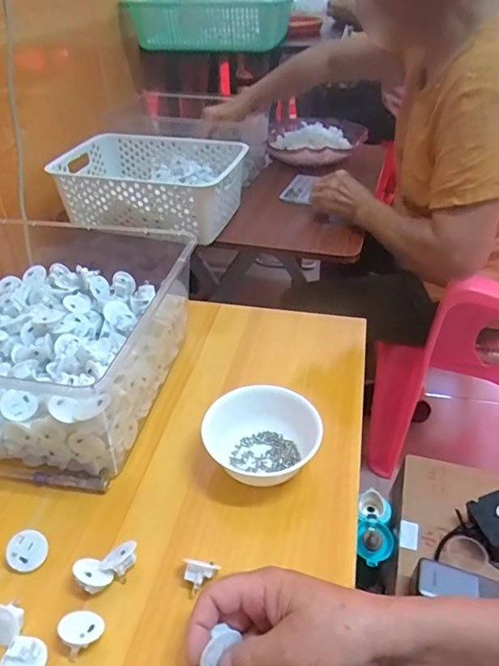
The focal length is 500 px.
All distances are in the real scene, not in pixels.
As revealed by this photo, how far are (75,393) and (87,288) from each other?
0.927 feet

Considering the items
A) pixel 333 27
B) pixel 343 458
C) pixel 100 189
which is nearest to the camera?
pixel 343 458

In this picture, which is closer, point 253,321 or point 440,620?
point 440,620

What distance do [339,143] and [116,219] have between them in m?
0.565

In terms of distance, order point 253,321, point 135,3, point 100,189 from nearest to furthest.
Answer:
1. point 253,321
2. point 100,189
3. point 135,3

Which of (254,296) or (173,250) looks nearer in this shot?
(173,250)

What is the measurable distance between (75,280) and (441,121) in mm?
530

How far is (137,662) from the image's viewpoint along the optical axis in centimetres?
37.6

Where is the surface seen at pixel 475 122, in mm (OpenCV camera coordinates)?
(290, -270, 646)

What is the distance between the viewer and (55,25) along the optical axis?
100.1 cm

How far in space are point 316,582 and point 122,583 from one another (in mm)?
171

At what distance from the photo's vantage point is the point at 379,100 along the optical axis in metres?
1.361

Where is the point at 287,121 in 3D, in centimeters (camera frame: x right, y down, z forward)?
(9.1, -49.9, 118.9)

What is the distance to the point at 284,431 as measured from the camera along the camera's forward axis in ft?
1.749

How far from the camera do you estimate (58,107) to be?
1.072 meters

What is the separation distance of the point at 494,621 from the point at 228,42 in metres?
1.182

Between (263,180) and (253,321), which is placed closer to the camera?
(253,321)

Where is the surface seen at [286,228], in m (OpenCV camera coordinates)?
(0.064, -0.181, 0.874)

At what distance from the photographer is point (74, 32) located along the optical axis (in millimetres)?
1019

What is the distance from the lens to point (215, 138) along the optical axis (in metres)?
0.947

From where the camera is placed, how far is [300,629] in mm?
324

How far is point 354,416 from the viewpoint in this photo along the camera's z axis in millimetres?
704

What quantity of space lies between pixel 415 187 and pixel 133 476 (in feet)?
2.029
